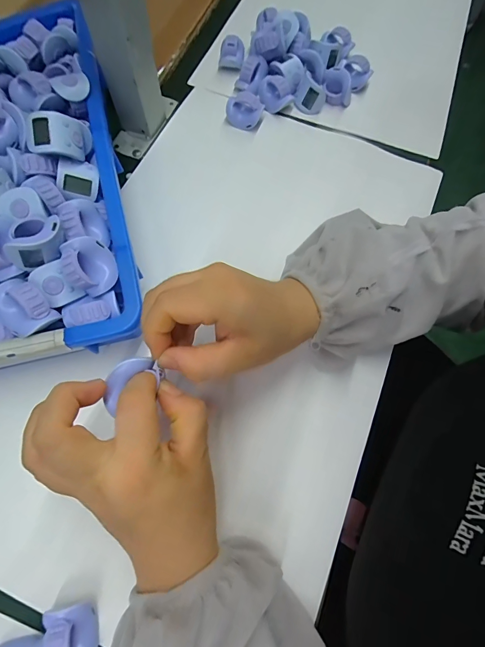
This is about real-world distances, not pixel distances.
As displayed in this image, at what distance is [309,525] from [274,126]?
0.415 metres

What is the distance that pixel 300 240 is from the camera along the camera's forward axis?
52.6 centimetres

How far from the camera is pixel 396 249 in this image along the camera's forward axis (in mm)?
261

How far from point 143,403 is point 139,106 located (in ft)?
1.049

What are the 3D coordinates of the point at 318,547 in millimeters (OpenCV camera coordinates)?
(57, 169, 261)

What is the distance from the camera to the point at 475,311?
0.293 m

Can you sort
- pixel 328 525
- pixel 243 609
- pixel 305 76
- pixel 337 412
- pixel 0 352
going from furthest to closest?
pixel 305 76, pixel 337 412, pixel 328 525, pixel 0 352, pixel 243 609

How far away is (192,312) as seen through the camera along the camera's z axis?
199 mm

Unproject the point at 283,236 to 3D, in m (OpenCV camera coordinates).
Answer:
(0.063, -0.134, 0.529)

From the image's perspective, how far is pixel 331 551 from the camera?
0.261m

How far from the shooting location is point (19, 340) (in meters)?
0.234

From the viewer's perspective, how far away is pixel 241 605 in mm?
187

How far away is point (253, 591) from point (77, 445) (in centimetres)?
12.7

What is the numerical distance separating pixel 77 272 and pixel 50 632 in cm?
22.4

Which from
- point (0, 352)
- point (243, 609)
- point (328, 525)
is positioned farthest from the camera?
point (328, 525)

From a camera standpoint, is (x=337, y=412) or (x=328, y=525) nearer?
(x=328, y=525)

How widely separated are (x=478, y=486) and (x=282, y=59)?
18.16 inches

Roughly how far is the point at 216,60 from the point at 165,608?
53.9 cm

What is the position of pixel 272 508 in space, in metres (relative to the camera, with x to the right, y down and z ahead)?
(0.024, 0.144, 0.269)

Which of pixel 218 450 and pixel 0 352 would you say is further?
pixel 218 450

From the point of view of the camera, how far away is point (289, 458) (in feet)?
0.945

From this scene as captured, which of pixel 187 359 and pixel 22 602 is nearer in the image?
pixel 187 359

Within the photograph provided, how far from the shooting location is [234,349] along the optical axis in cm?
21.2
